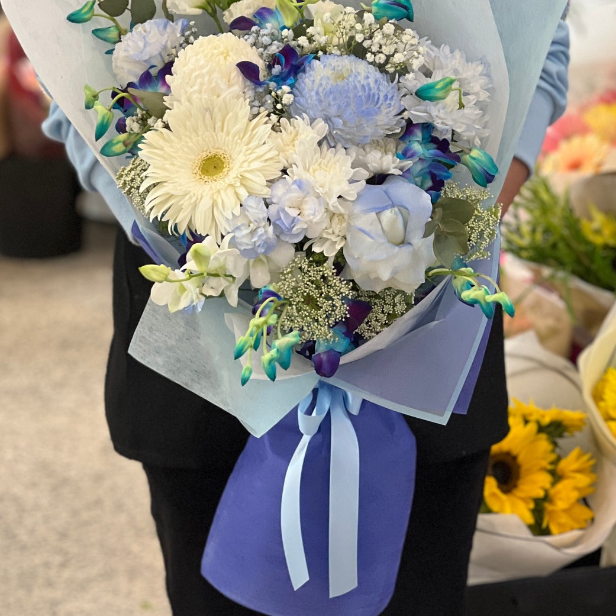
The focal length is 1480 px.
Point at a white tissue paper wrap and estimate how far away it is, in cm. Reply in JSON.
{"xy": [509, 531], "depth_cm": 162.4}
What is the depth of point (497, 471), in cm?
173.5
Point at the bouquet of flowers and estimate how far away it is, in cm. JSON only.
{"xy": [303, 183], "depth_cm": 106.8}
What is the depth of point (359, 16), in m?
1.148
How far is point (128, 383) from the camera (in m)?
1.391
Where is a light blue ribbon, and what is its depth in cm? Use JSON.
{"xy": [335, 492], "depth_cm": 126.0}
